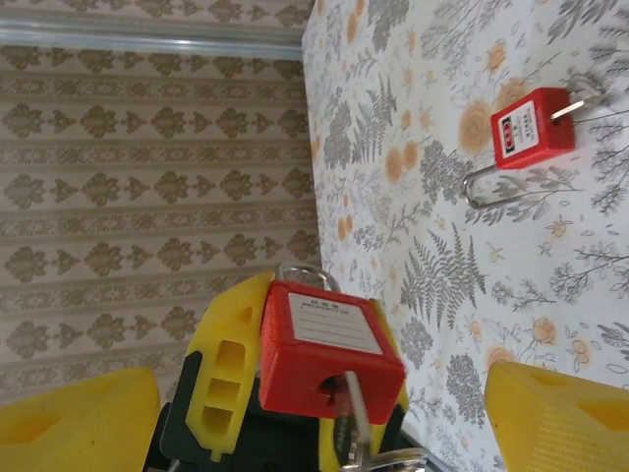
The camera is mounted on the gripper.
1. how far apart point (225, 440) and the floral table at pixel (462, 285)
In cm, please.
26.3
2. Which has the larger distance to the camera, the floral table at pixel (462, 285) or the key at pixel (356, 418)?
floral table
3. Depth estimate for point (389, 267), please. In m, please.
0.483
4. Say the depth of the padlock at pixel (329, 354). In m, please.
0.102
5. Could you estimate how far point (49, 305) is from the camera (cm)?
72.9
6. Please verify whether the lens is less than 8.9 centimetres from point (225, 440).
Nope.
